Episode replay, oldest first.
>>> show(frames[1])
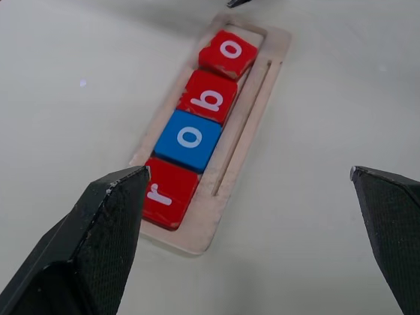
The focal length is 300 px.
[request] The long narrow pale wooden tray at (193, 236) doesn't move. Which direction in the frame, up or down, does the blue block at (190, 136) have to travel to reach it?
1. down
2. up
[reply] 1
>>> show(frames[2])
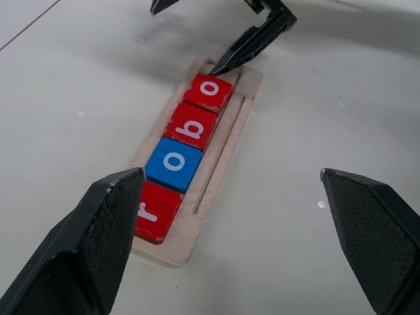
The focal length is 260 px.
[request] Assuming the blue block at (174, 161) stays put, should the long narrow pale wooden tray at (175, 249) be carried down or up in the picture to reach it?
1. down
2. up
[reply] 2
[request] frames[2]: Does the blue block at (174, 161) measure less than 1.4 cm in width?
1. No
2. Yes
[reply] 1
